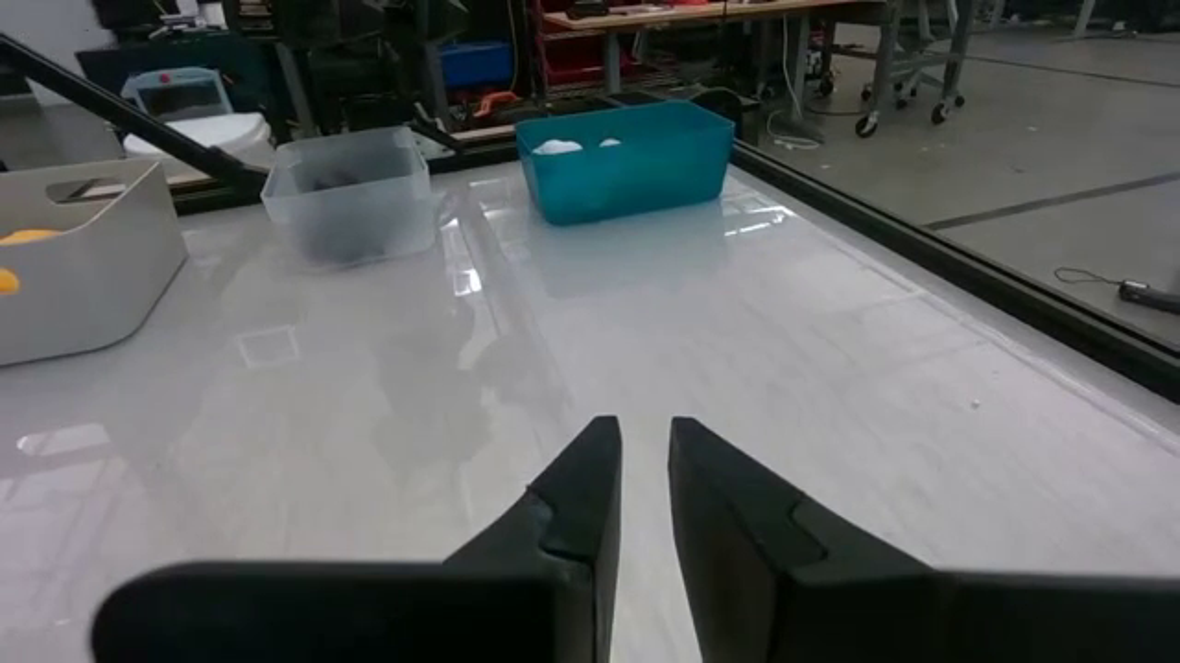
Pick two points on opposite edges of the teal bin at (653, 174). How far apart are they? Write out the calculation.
Real span ≈ 18.2 cm
Edge pixels: (527, 175), (731, 147)
Span in pixels = √((731 - 527)² + (175 - 147)²) = 206 px
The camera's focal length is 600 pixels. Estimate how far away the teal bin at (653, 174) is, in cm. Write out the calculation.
Distance = focal length × real span / span in pixels = 600 × 18.2 / 206 = 53.0 cm
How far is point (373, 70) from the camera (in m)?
0.60
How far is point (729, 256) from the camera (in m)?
0.46
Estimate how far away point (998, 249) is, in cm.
224.6
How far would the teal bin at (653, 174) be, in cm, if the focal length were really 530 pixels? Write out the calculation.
Distance = focal length × real span / span in pixels = 530 × 18.2 / 206 = 46.8 cm
